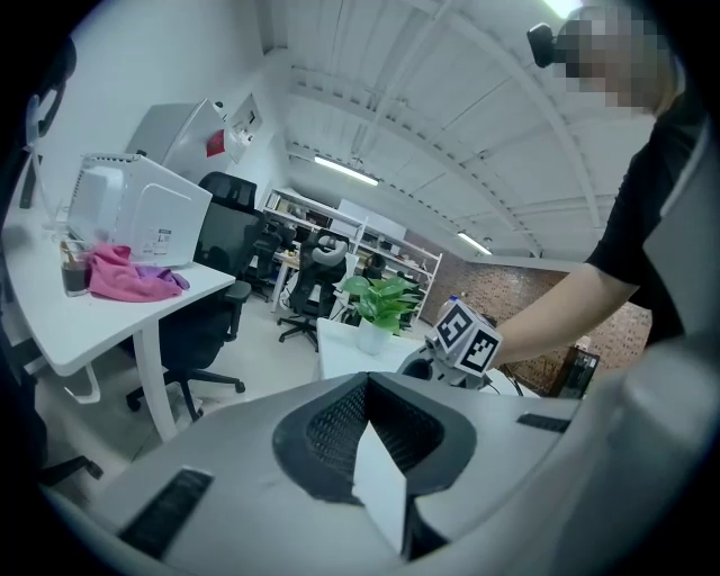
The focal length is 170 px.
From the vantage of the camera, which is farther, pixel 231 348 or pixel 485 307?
pixel 485 307

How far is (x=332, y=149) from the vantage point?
2.72 m

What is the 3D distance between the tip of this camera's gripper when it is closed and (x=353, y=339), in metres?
0.40

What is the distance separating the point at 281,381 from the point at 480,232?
4.81 meters

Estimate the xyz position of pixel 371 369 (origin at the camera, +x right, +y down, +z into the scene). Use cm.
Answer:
(2.0, 19.3, 36.3)

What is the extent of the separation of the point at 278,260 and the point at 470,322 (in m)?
2.87

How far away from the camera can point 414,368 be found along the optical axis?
0.28 meters

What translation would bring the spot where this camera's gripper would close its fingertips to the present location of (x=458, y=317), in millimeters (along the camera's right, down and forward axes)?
(129, -6, 113)

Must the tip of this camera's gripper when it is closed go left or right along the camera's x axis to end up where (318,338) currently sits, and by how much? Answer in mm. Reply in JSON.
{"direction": "left", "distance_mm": 126}

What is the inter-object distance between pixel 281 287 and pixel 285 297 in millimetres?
812

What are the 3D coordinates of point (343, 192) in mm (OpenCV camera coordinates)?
(-487, -2351, 3982)

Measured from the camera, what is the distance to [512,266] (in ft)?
11.44

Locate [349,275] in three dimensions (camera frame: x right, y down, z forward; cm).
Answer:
(-13.0, -9.8, 162.0)

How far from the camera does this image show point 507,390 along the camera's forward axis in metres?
0.43

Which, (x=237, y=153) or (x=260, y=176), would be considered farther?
(x=260, y=176)

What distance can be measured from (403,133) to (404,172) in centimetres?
105.9

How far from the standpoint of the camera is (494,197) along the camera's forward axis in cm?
223.9

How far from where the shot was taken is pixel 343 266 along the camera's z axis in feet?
5.12

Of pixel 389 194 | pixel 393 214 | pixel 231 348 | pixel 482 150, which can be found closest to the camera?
pixel 231 348

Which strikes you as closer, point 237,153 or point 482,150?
point 237,153

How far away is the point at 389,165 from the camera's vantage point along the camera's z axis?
274.1cm

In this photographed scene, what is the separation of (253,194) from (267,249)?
5.095 feet

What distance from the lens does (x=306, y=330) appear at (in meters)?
1.85

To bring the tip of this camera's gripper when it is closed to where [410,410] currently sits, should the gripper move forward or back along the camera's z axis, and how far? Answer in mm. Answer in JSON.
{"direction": "back", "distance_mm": 41}

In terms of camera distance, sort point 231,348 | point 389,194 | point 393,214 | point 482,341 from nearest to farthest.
point 482,341, point 231,348, point 389,194, point 393,214

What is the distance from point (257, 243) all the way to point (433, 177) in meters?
3.05

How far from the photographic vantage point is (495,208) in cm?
230.9
